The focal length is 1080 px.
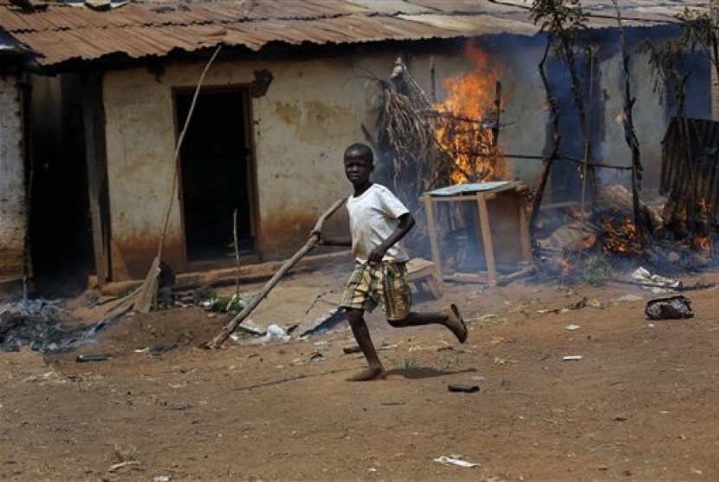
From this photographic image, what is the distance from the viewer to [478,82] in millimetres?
13484

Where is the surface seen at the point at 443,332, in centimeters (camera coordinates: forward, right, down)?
(908, 71, 77)

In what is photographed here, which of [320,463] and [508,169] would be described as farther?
[508,169]

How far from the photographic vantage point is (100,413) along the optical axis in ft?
21.7

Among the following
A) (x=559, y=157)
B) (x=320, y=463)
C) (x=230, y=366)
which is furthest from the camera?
(x=559, y=157)

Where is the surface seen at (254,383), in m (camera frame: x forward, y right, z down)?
(7.48, -0.73, 0.98)

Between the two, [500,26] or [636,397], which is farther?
[500,26]

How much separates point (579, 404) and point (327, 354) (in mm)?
2871

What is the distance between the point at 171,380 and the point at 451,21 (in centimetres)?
741

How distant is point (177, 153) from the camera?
36.7 ft

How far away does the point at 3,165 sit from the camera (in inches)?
440

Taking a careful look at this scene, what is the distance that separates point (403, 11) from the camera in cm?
1399

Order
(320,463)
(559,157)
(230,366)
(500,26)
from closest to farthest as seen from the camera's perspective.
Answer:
(320,463)
(230,366)
(559,157)
(500,26)

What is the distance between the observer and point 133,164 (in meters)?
11.4

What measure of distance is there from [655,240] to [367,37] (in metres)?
3.88

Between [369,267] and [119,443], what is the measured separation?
1980 mm

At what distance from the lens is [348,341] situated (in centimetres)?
916

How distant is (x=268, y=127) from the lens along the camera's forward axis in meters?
12.1

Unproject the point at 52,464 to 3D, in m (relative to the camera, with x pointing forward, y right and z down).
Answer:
(5.52, -1.56, 1.14)

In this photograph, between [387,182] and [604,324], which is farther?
[387,182]

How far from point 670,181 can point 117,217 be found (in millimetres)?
6124

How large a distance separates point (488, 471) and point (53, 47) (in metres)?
7.50

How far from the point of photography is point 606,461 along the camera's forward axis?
5.07 m
